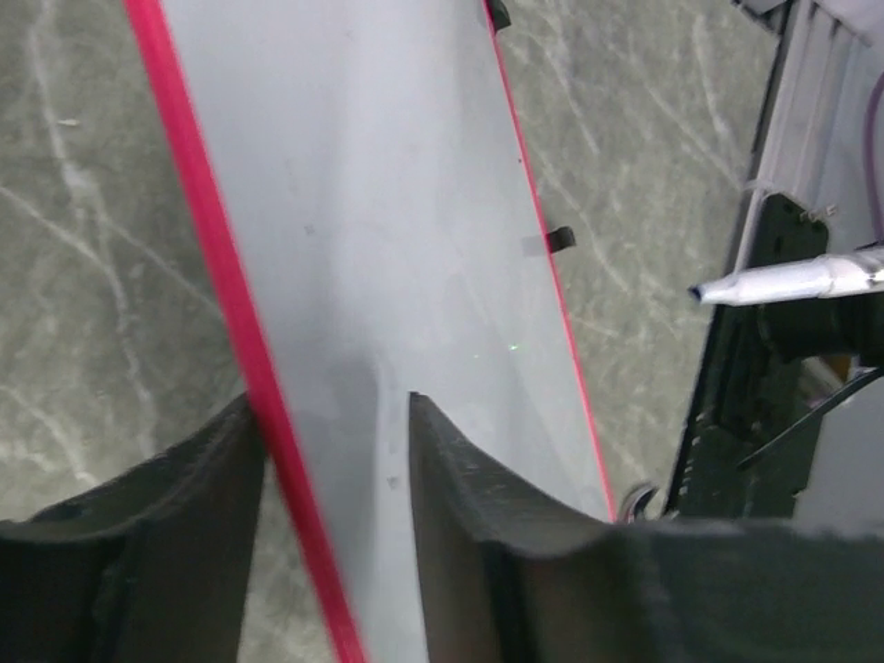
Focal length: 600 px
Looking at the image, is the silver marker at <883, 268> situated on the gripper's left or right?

right

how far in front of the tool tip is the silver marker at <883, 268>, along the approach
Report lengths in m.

about 0.021 meters

